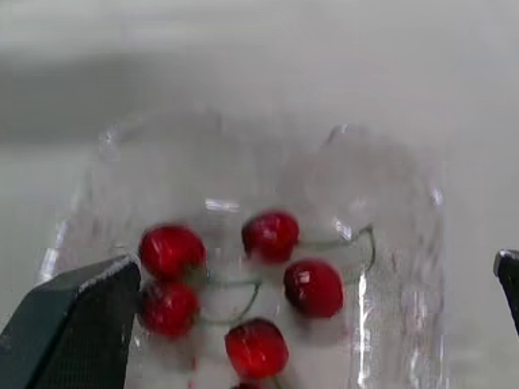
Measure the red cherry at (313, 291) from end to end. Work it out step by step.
Real span ≈ 2.9 cm
Opposite edges: (313, 259), (313, 317)
Span in pixels = 317 − 259 = 58 px
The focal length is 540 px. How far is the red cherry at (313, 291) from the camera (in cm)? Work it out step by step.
Depth = focal length × real span ÷ span in pixels = 540 × 2.9 ÷ 58 = 27.0 cm
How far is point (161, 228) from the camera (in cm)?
27.6
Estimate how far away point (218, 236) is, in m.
0.298
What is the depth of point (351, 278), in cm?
29.1
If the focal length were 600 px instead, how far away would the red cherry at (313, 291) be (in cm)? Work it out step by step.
Depth = focal length × real span ÷ span in pixels = 600 × 2.9 ÷ 58 = 30.0 cm
